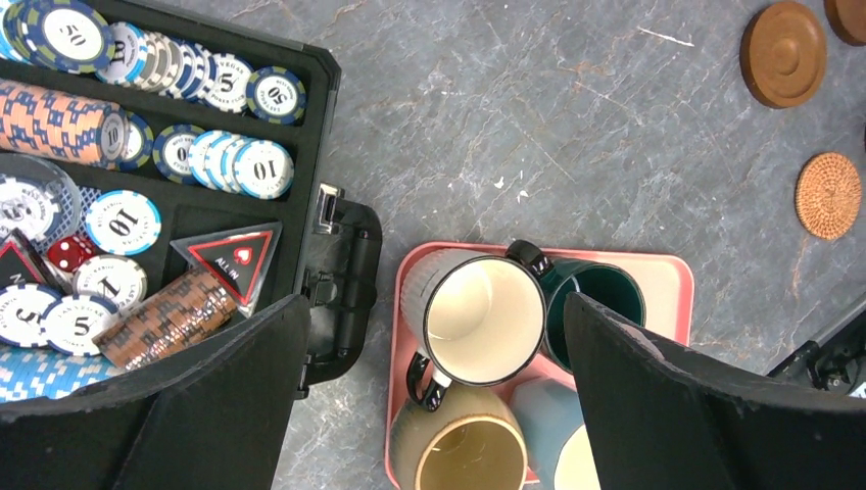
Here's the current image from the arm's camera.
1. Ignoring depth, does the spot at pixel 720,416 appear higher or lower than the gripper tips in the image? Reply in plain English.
The spot at pixel 720,416 is lower in the image.
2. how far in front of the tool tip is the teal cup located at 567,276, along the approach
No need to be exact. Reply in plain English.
Ignoring sideways offset, the teal cup located at 567,276 is ahead of the fingertips along the approach axis by 11 cm.
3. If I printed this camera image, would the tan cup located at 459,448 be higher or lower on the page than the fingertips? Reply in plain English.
In the camera image, the tan cup located at 459,448 appears lower than the fingertips.
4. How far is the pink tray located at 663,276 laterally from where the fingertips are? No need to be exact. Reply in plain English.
In the left-right direction, the pink tray located at 663,276 is displaced from the claw by 23 cm to the right.
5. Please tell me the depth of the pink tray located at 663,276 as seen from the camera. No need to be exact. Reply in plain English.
Along the camera's viewing axis, the pink tray located at 663,276 is 45 cm out.
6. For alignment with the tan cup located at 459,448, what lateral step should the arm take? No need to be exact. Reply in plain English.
The lateral offset of the tan cup located at 459,448 from the gripper fingertips is 2 cm to the right.
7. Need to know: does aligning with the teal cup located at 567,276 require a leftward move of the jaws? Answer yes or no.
No
